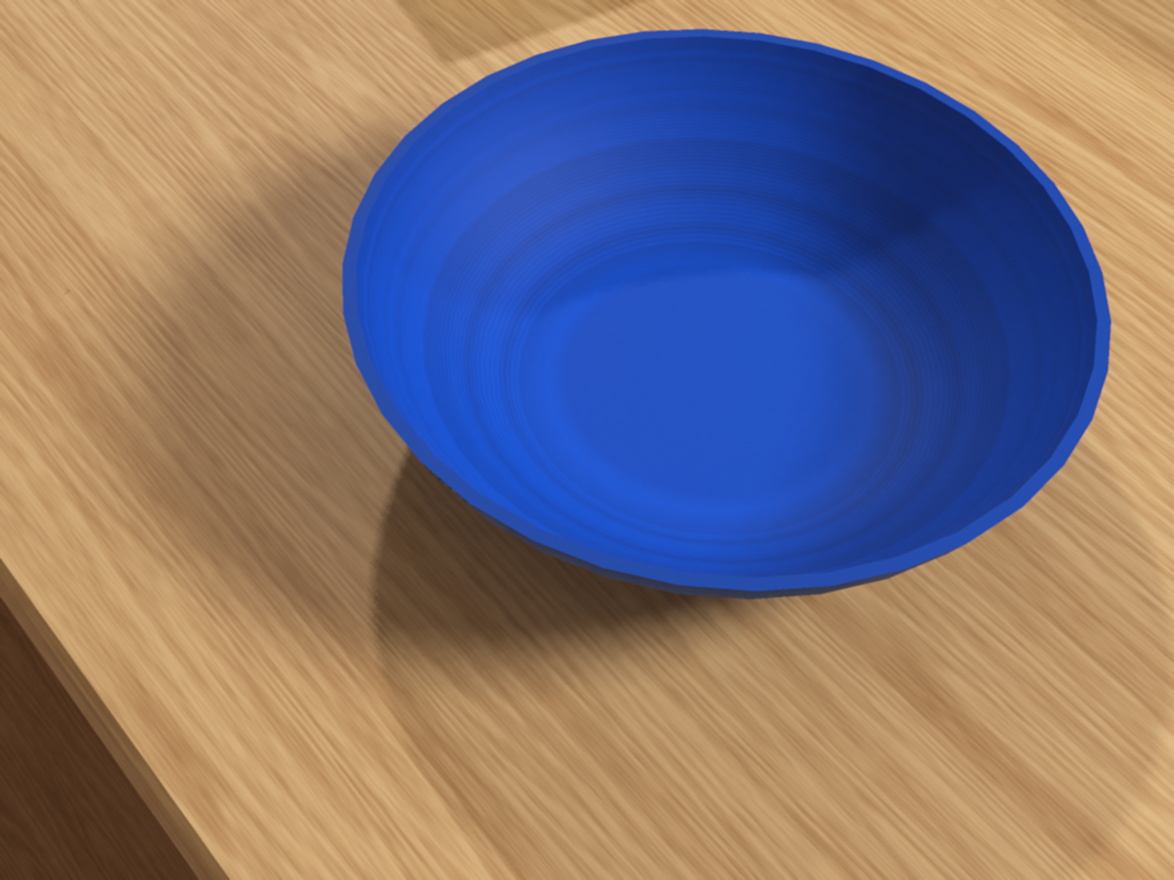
What's the depth of the bowl at (726, 312) in this frame? Give it in mm. Answer in JSON.
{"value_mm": 391}
How much distance lies between the spot at pixel (391, 273) and the bowl at (726, 312), point to point? Give it in mm. Answer in JSON.
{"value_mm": 84}
what's the real distance the spot at pixel (703, 237) to the spot at pixel (605, 154)
Give it in mm. Answer in JSON.
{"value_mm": 32}
